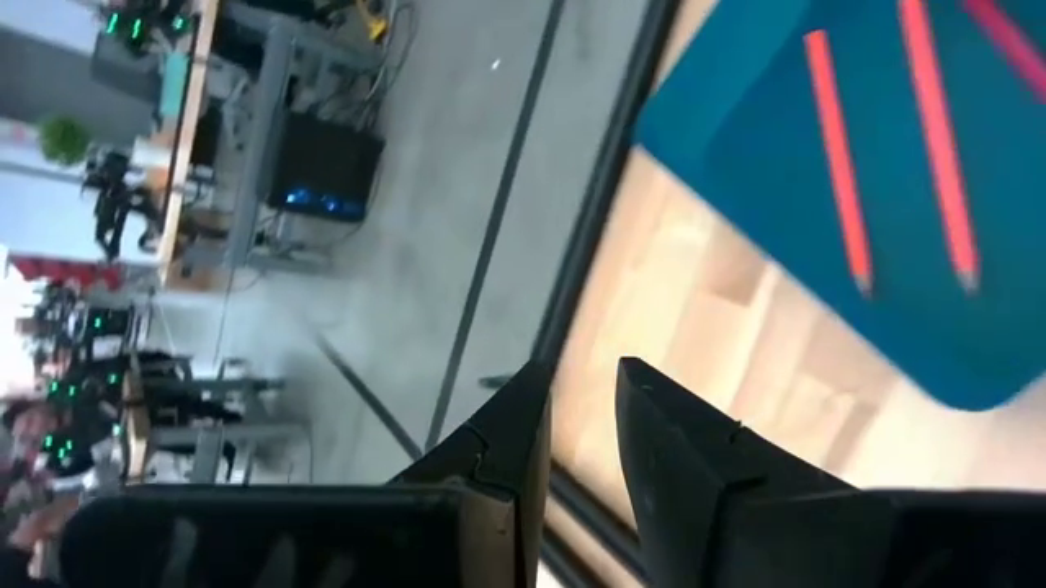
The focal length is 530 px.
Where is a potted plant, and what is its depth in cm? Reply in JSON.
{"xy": [62, 133], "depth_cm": 232.7}
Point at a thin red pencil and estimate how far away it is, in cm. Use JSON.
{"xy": [819, 49], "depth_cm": 34.0}
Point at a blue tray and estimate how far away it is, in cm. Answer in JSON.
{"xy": [728, 123], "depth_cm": 38.4}
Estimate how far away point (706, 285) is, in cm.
38.6
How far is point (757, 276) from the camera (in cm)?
35.8
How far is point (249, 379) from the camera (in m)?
3.474
